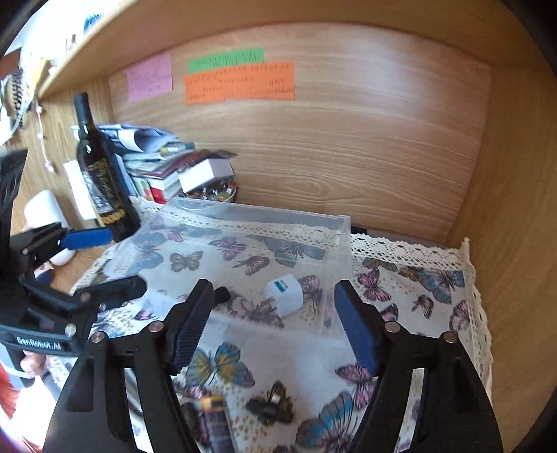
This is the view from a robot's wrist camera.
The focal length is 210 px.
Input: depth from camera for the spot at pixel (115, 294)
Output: 10.4 centimeters
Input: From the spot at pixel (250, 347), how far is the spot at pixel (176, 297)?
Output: 11.8 centimeters
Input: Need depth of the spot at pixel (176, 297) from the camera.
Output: 25.0 centimeters
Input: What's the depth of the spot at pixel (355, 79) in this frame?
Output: 23.5 centimeters
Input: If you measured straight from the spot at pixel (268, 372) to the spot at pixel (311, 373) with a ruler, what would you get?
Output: 4.3 centimeters
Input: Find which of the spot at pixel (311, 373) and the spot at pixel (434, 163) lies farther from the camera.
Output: the spot at pixel (434, 163)
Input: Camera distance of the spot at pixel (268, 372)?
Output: 18.1 centimeters
